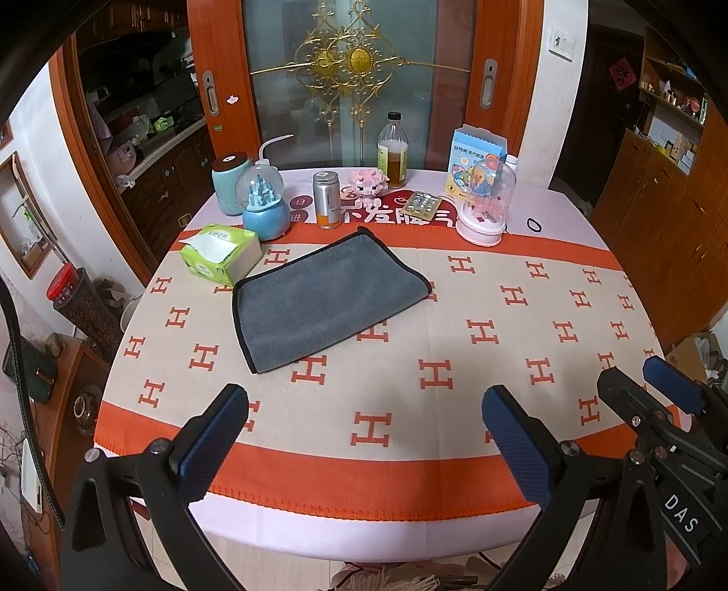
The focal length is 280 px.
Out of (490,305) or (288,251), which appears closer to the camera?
(490,305)

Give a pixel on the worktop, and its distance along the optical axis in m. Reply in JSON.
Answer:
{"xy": [455, 318], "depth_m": 0.425}

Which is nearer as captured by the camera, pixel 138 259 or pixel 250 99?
pixel 250 99

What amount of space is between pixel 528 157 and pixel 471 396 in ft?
2.530

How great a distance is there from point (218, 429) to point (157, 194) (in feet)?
5.515

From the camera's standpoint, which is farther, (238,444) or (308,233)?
(308,233)

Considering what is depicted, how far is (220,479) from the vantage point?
0.900 feet

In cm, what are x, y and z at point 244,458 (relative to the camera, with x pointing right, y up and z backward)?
(-14.9, -19.1, -29.5)

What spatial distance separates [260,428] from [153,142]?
1723mm

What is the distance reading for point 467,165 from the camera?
56.8 cm

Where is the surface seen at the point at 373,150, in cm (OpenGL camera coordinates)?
(3.5, 48.1, -76.0)

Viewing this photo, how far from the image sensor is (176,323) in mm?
421

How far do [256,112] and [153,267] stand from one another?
100.7 centimetres

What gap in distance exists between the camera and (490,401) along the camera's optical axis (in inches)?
4.04

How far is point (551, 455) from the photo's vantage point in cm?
6.2

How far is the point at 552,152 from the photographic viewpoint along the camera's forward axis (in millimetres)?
639

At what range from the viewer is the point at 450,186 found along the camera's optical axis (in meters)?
0.644

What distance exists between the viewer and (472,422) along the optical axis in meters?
0.325
